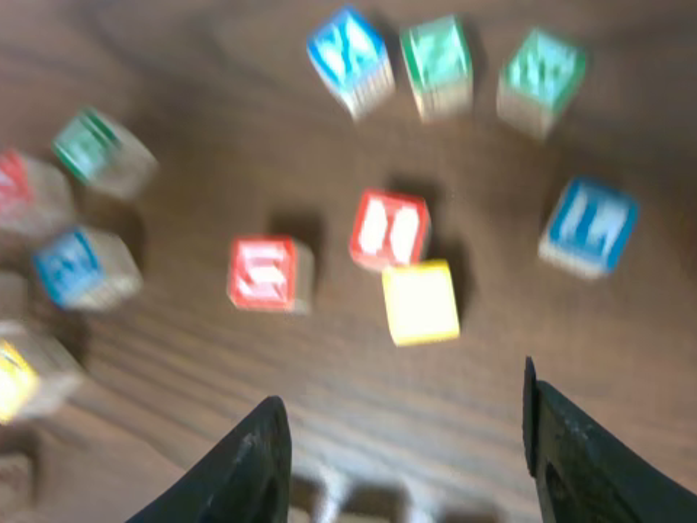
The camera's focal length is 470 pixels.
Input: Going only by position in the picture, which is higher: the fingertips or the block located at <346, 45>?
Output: the block located at <346, 45>
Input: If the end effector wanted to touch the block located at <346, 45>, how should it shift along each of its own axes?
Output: left 2.5 cm, up 7.1 cm, forward 18.3 cm
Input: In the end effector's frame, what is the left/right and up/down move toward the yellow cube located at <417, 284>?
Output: right 0.9 cm, down 2.6 cm
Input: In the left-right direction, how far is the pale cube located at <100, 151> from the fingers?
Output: left 15.4 cm
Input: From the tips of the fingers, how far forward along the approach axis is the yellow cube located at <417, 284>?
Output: 11.4 cm
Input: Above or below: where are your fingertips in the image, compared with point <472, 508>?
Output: above
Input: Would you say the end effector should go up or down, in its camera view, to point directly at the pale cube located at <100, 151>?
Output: up
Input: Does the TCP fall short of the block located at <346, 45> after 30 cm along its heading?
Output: no
